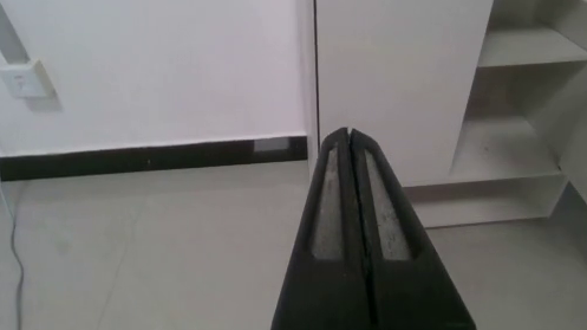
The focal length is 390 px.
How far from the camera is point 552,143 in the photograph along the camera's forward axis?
2.238ft

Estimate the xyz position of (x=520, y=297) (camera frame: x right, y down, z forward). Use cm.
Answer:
(39.5, 23.2, 64.5)

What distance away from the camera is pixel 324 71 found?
1.669ft

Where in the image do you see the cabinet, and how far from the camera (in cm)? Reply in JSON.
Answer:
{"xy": [413, 47], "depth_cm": 49.7}

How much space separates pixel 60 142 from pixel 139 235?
0.915ft

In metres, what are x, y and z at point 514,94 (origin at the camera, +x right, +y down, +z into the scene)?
(0.473, -0.152, 0.789)

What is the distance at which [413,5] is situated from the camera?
1.512 ft

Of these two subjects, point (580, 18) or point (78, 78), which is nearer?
point (580, 18)

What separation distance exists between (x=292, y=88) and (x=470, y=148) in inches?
14.79

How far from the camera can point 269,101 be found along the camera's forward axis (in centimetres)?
81.5

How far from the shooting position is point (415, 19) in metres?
0.473

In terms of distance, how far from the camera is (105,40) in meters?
0.719

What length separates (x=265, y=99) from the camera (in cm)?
81.3

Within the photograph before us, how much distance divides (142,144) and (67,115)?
15.2cm

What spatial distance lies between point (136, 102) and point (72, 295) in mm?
377

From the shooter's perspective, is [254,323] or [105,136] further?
[105,136]

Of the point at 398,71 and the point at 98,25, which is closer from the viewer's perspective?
the point at 398,71

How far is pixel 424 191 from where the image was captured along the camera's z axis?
76.6cm
